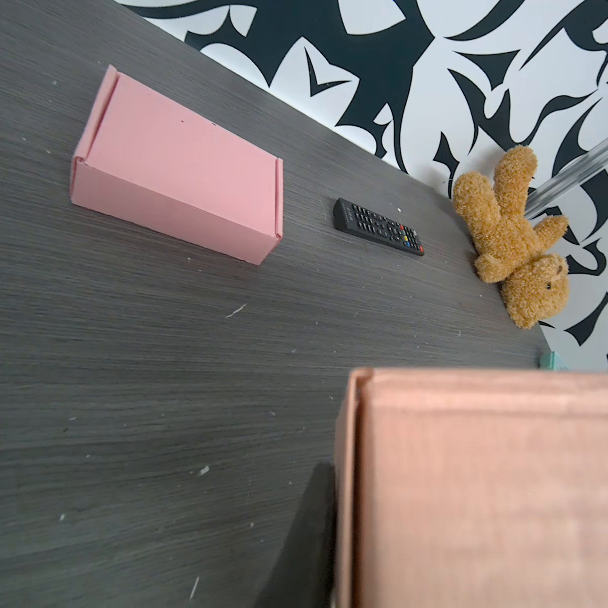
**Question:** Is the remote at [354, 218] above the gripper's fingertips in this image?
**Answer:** Yes.

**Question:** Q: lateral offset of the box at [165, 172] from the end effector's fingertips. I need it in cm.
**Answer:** 13.5 cm to the left, more or less.

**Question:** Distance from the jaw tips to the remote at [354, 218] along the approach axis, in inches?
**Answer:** Close to 14.3 in.

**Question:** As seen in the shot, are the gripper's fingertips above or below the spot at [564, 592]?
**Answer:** The gripper's fingertips appear above the spot at [564, 592] in the shot.

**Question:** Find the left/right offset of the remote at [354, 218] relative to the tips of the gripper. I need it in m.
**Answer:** For the remote at [354, 218]: 0.018 m to the right.

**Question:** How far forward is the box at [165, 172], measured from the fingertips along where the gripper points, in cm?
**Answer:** Still 21.2 cm.

